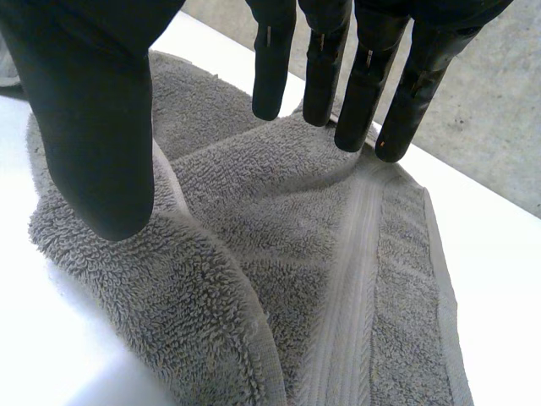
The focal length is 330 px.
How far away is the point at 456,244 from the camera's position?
1.475 ft

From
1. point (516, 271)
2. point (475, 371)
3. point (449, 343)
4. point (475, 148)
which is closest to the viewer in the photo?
point (449, 343)

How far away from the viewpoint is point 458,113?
0.604 meters

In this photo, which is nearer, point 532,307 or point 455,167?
point 532,307

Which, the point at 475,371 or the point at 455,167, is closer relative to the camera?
the point at 475,371

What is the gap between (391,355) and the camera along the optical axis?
18.8 cm

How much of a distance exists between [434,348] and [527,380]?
7.96 inches

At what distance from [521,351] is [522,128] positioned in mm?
393

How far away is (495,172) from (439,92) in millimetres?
177

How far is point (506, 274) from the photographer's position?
433 millimetres

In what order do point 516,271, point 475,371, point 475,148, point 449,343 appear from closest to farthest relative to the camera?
point 449,343, point 475,371, point 516,271, point 475,148

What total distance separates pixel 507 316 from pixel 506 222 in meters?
0.224

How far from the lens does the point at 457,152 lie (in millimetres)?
622

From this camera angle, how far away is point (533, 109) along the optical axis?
54.3 cm

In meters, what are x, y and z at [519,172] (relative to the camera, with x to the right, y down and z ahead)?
(0.442, -0.048, 0.579)

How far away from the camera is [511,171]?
584 millimetres

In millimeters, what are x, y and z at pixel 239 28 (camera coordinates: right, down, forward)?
(-67, -416, 801)

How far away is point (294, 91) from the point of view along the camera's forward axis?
669 mm

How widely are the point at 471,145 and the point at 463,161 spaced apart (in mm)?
32

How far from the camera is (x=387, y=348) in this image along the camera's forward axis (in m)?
0.190

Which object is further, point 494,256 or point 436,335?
point 494,256

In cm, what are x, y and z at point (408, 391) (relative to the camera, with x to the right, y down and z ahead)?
(7.4, 9.9, 17.2)

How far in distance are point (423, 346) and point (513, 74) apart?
0.552 metres
